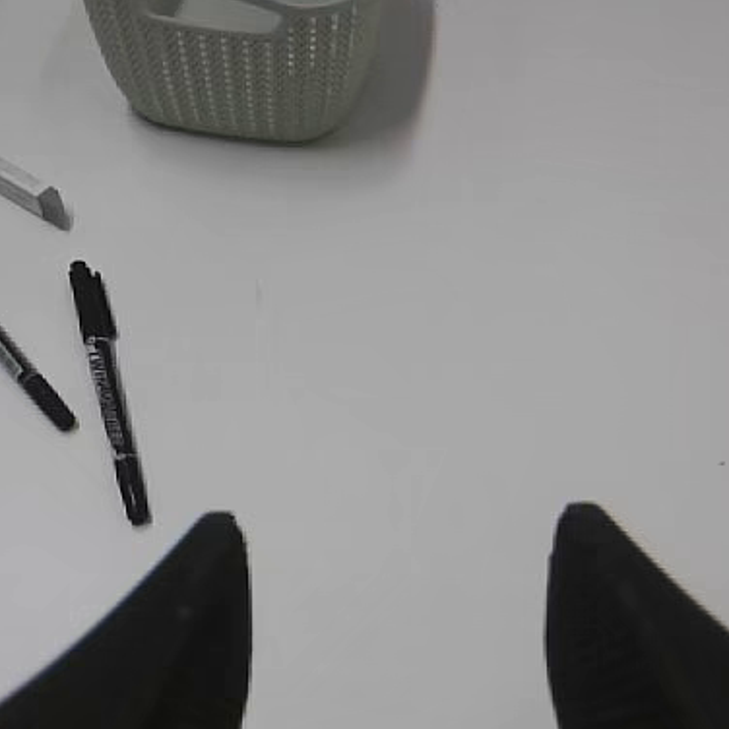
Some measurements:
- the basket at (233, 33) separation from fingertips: 15 in
